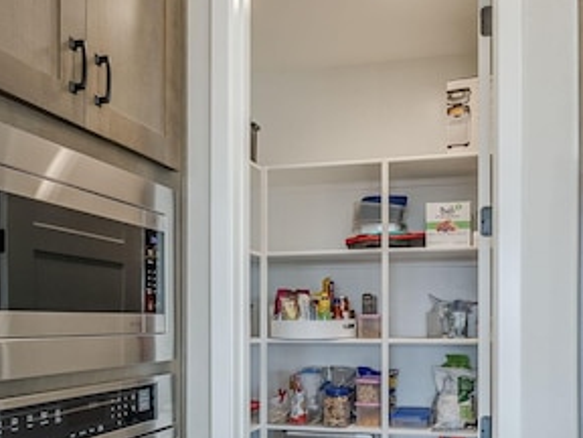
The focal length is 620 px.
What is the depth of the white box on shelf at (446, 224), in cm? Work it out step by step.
Opposite edges: (425, 224), (472, 224)
Real span ≈ 20.9 cm
Span in pixels = 472 - 425 = 47 px
Depth = focal length × real span / span in pixels = 620 × 20.9 / 47 = 275.7 cm
